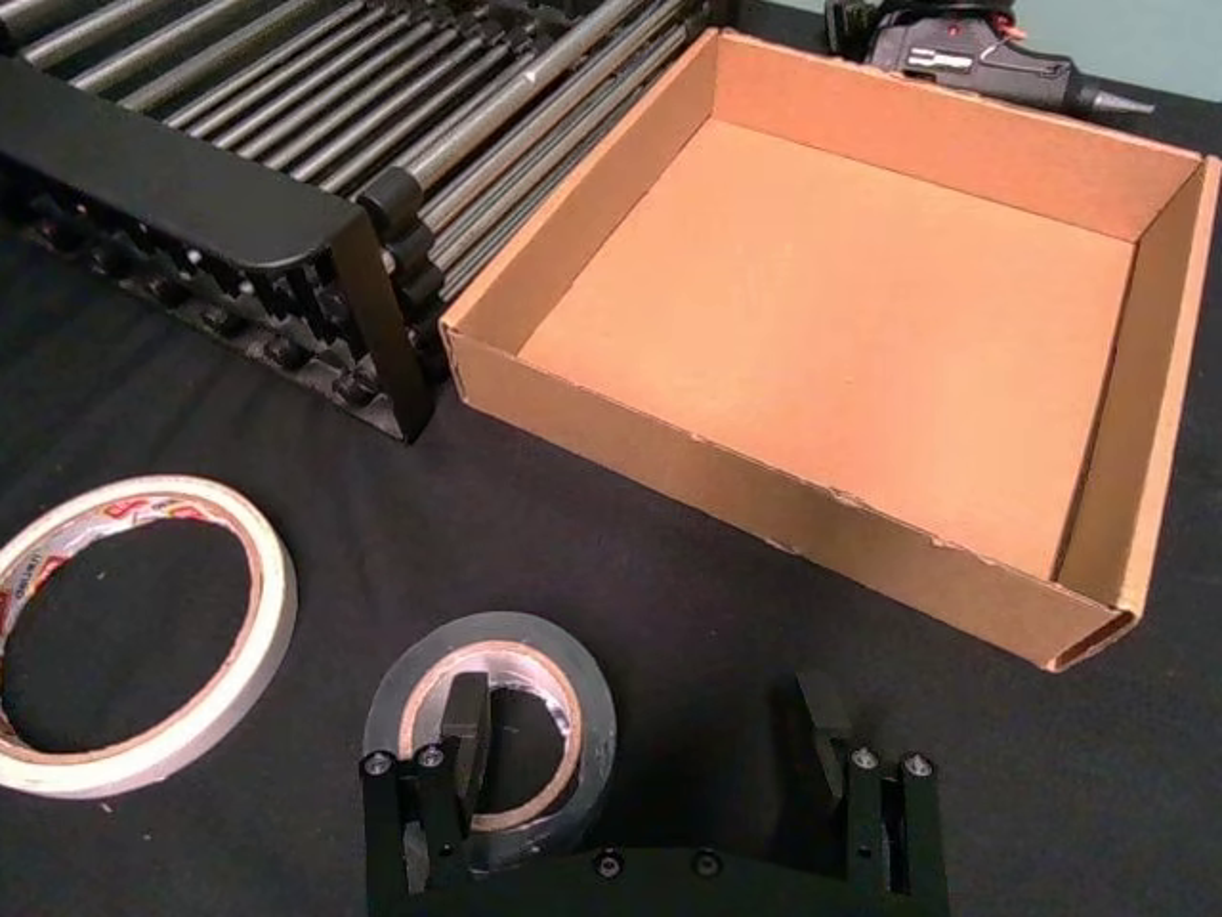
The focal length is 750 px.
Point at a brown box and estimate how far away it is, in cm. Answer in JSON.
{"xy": [871, 314], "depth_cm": 28.0}
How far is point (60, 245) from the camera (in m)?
0.304
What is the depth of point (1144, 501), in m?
0.188
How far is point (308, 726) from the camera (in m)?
0.200
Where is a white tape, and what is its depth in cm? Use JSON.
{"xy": [146, 759], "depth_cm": 18.6}
